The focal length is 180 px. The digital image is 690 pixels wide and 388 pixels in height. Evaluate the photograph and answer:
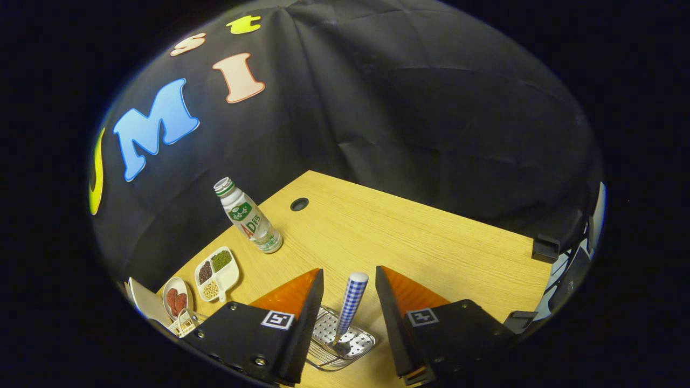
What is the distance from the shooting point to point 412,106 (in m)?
0.506

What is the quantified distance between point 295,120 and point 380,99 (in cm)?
36.7

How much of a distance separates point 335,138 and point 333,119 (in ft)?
0.353

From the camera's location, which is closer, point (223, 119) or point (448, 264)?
point (448, 264)

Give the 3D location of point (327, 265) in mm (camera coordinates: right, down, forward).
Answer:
(-38, 130, 288)

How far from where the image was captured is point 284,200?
0.503 meters

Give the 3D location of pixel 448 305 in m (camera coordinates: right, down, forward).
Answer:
(0.052, 0.063, 0.066)

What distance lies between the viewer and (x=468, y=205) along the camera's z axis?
2.047 ft

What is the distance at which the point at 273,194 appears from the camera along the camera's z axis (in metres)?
0.678

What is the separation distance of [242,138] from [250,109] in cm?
14.4

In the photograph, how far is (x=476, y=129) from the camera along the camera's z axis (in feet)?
1.364

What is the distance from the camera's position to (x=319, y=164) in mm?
806

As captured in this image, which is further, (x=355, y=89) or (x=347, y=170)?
(x=347, y=170)

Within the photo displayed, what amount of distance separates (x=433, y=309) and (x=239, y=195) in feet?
1.001

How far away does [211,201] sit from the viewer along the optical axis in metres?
0.488

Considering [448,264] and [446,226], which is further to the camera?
[446,226]

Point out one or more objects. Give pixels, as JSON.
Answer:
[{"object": "spoon", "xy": [352, 305]}]

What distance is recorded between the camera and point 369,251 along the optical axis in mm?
293
